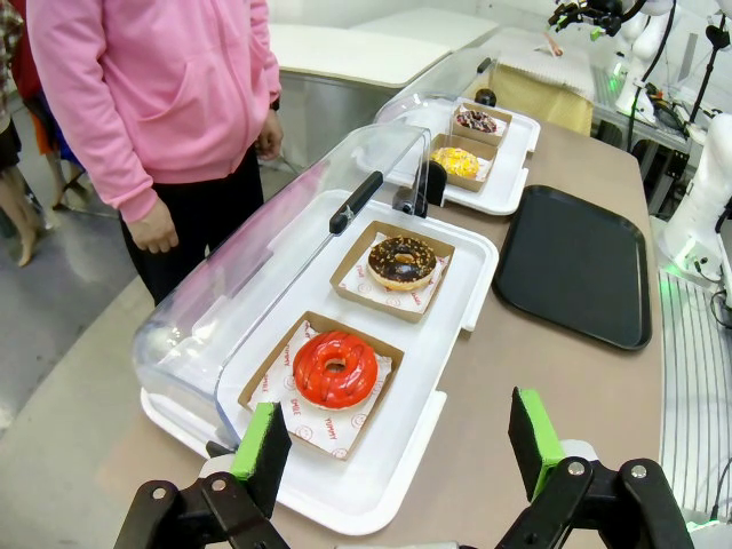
Across, is the donut at (334,366) bigger than 62 millimetres?
A. Yes
B. No
Answer: A.
What's the depth to the black tray?
A. 405 millimetres
B. 266 millimetres
C. 617 millimetres
Answer: C.
